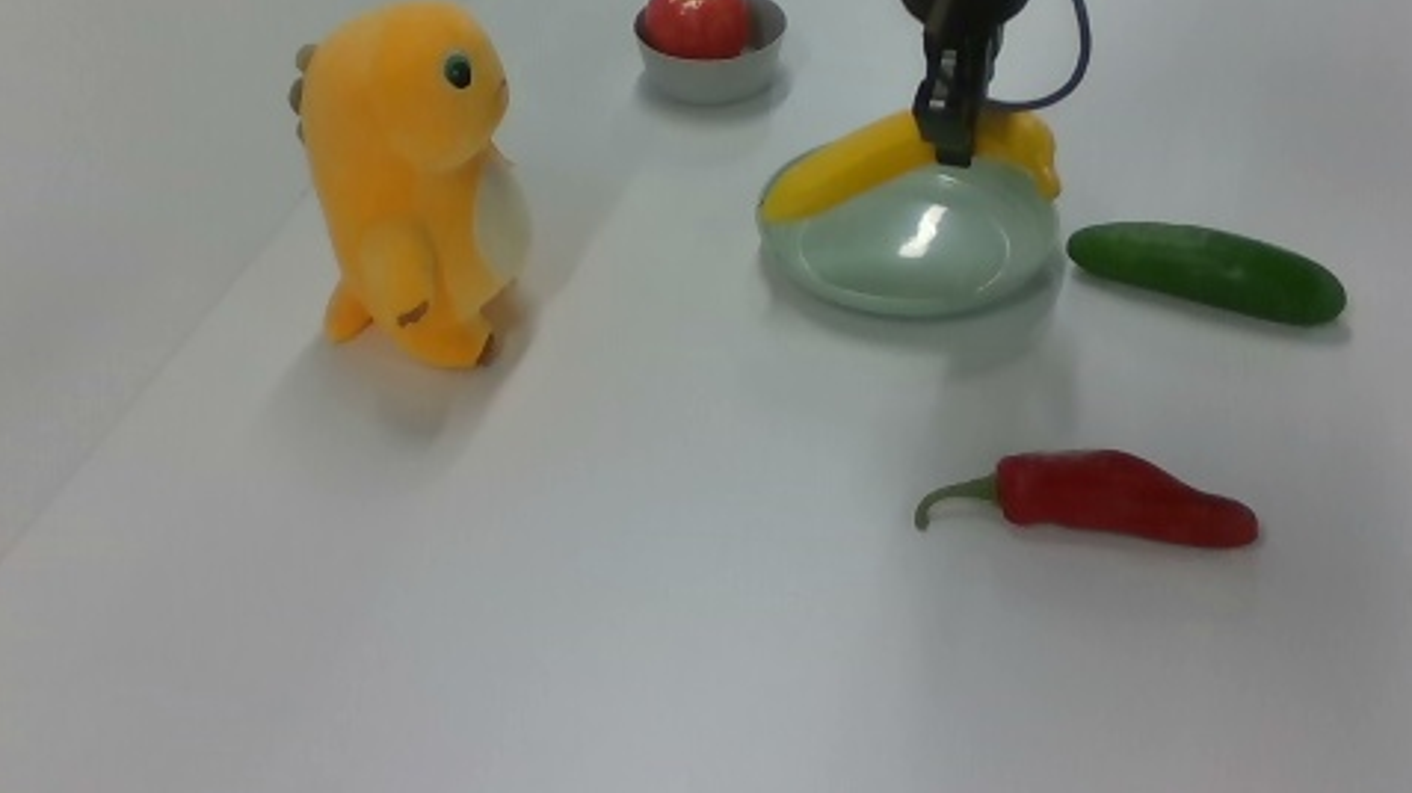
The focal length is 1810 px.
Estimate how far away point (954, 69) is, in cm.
103.1
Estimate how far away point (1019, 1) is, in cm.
101.1
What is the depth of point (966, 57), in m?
1.028
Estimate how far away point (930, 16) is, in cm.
101.6
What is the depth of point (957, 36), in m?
1.018
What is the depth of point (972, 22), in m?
1.008
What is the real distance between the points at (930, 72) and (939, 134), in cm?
3.7
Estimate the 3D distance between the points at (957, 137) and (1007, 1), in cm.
9.4
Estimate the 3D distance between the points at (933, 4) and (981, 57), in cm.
5.9
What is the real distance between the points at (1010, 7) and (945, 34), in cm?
3.8
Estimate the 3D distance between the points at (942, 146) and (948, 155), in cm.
1.0
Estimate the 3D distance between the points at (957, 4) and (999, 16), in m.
0.027
